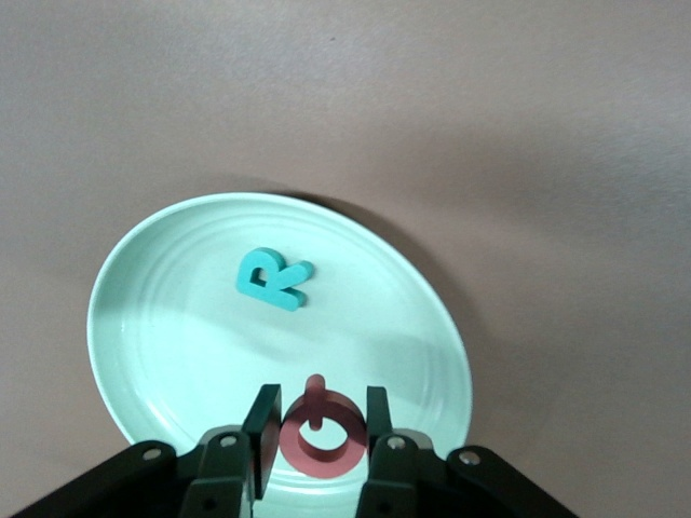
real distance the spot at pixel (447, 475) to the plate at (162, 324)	18 cm
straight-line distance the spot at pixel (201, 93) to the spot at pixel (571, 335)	21 cm
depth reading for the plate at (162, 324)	23 cm
